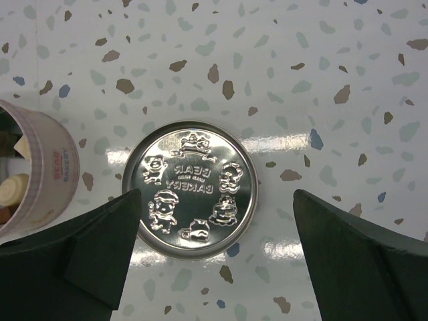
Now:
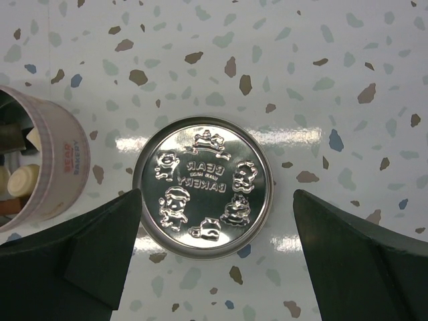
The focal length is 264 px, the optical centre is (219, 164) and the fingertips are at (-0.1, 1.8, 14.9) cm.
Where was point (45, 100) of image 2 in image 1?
[34, 110]
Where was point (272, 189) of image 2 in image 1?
[257, 189]
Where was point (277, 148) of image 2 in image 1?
[260, 149]
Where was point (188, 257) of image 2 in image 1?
[179, 258]
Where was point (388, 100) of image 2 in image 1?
[362, 100]
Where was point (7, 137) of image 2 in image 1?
out of view
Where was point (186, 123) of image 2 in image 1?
[172, 128]
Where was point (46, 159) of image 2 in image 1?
[35, 166]
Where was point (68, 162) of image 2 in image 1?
[58, 170]
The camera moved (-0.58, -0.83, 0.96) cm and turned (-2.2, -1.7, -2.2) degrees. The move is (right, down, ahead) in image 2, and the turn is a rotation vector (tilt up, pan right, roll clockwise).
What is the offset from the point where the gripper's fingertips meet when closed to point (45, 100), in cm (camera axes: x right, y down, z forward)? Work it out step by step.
In image 1: (34, 110)
Lens distortion: small
Without the rotation = (34, 110) rotated by (2.2, 1.7, 2.2) degrees = (46, 94)
Disparity in y = 94 − 100 = -6 px, too small to triangulate
Depth by eye ≈ 27.1 cm
Right of the camera ≈ -18.1 cm
Down from the camera ≈ -6.7 cm
From the fingertips = (right, down, depth) − fingertips = (-18.1, -6.7, 27.1) − (-0.1, 1.8, 14.9) = (-18.0, -8.5, 12.2) cm
Is that point where the fingertips would close? no
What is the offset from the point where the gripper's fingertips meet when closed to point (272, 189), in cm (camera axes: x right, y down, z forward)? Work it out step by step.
In image 1: (257, 189)
Lens distortion: small
Without the rotation = (257, 189) rotated by (2.2, 1.7, 2.2) degrees = (264, 180)
Disparity in y = 180 − 189 = -9 px, too small to triangulate
Depth by eye ≈ 25.2 cm
Right of the camera = (x − centre x) × depth / focal length = (272 − 219) × 25.2 / 264 = 5.1 cm
Down from the camera = (y − centre y) × depth / focal length = (189 − 164) × 25.2 / 264 = 2.4 cm
From the fingertips = (right, down, depth) − fingertips = (5.1, 2.4, 25.2) − (-0.1, 1.8, 14.9) = (5.2, 0.6, 10.3) cm
Is that point where the fingertips would close? no
